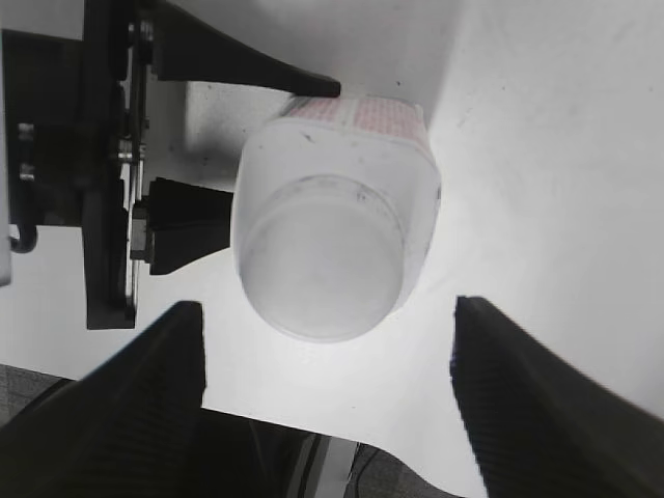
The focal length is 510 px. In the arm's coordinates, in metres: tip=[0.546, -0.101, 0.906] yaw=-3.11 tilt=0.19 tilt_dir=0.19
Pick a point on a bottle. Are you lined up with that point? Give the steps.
Bottle: at (416, 187)
Where the gripper would land: (331, 332)
Error right in the image ≈ 0.018 m
Error up in the image ≈ 0.028 m
Image right, in the arm's axes = (cos(yaw), sin(yaw)) = (cos(-3.11), sin(-3.11)) = (-1.000, -0.032)
Image up, in the arm's axes = (-sin(yaw), cos(yaw)) = (0.032, -1.000)
Move = error right · image right + error up · image up = 0.018 · (-1.000, -0.032) + 0.028 · (0.032, -1.000) = (-0.017, -0.029) m
Goal = tip + move = (0.546, -0.101) + (-0.017, -0.029) = (0.529, -0.130) m
Distance to move = √((-0.017)² + (-0.029)²) = 0.034 m
Lined up (within 0.02 m)? 0.034 ≥ 0.02, so no
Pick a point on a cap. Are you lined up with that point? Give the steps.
Cap: at (319, 258)
Where the gripper would land: (331, 332)
Error right in the image ≈ -0.002 m
Error up in the image ≈ 0.020 m
Image right, in the arm's axes = (cos(yaw), sin(yaw)) = (cos(-3.11), sin(-3.11)) = (-1.000, -0.032)
Image up, in the arm's axes = (-sin(yaw), cos(yaw)) = (0.032, -1.000)
Move = error right · image right + error up · image up = -0.002 · (-1.000, -0.032) + 0.020 · (0.032, -1.000) = (0.003, -0.020) m
Goal = tip + move = (0.546, -0.101) + (0.003, -0.020) = (0.549, -0.121) m
Distance to move = √(0.003² + (-0.020)²) = 0.02022 m
Lined up (within 0.02 m)? 0.02022 ≥ 0.02, so no
